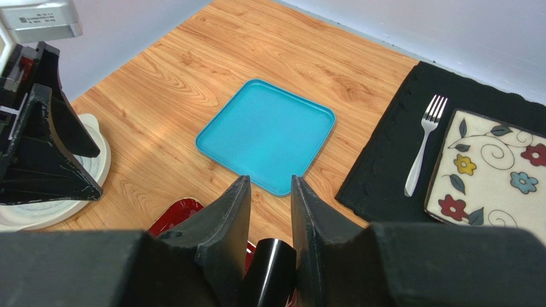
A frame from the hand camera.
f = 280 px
How far is the tray seen at <264, 135> in front of your fingers, counting only the gripper's forward direction, in centimetres?

23.9 cm

how far sideways is the tray seen at <264, 135> from the tool tip
Give it in centimetres.

left 0.8 cm

